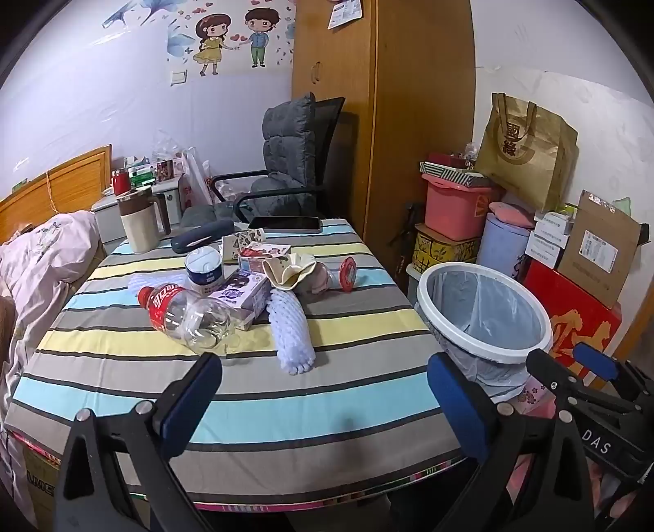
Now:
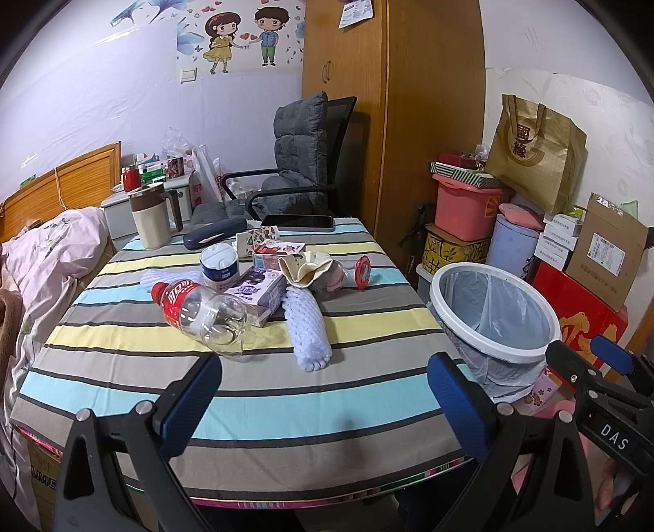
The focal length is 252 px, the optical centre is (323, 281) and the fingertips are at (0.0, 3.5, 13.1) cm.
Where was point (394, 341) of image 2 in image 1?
[379, 343]
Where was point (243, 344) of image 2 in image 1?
[227, 348]
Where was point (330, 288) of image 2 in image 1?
[315, 290]
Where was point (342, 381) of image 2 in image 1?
[327, 384]
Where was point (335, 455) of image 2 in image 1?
[318, 459]
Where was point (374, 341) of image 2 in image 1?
[359, 344]
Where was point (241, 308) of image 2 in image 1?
[225, 311]
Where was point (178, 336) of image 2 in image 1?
[164, 340]
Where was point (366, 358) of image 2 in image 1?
[351, 361]
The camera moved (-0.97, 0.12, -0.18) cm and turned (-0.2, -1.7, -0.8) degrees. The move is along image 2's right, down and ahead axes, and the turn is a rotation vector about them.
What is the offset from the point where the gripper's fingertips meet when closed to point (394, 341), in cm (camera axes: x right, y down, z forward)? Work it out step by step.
In image 1: (379, 343)
Lens distortion: small
With the camera's turn undone = (379, 343) rotated by (0.2, 1.7, 0.8) degrees = (386, 343)
Disparity in x = 386 - 394 = -8 px, too small to triangulate
Depth ≈ 26.4 cm
Right of the camera ≈ 7.8 cm
Down from the camera ≈ 6.6 cm
Offset = (right, down, depth) - fingertips = (7.8, 6.6, 26.4) - (0.0, 3.5, 13.1) = (7.8, 3.1, 13.3) cm
Between the fingers? no
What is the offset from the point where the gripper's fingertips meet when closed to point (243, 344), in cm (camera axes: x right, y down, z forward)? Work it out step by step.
In image 1: (227, 348)
Lens distortion: small
With the camera's turn undone = (227, 348) rotated by (0.2, 1.7, 0.8) degrees = (235, 345)
Disparity in x = 235 - 243 = -8 px, too small to triangulate
Depth ≈ 23.7 cm
Right of the camera ≈ -8.0 cm
Down from the camera ≈ 6.3 cm
Offset = (right, down, depth) - fingertips = (-8.0, 6.3, 23.7) - (0.0, 3.5, 13.1) = (-8.0, 2.8, 10.6) cm
Between the fingers? no
